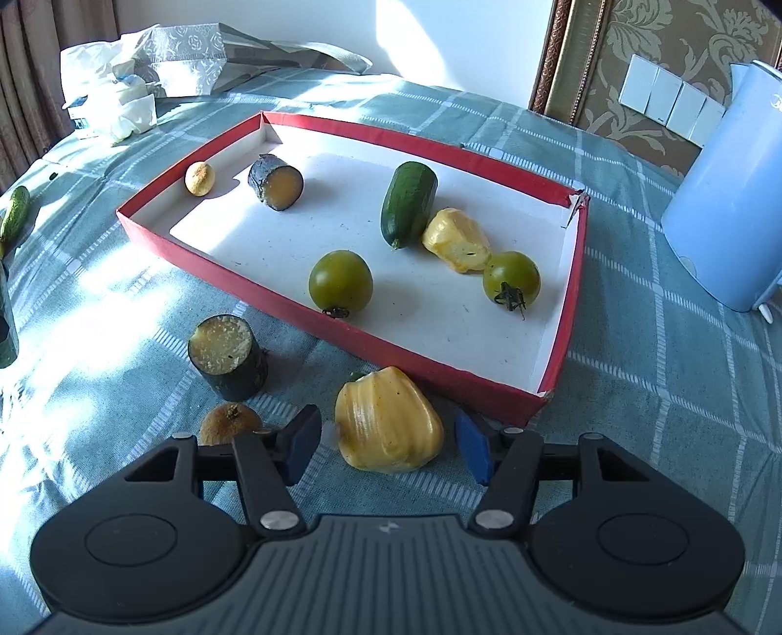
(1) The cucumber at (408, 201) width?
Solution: 3.2 centimeters
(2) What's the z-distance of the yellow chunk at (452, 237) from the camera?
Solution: 21.6 centimeters
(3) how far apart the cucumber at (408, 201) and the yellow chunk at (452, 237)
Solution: 3.9 centimeters
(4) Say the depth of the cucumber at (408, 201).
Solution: 22.9 centimeters
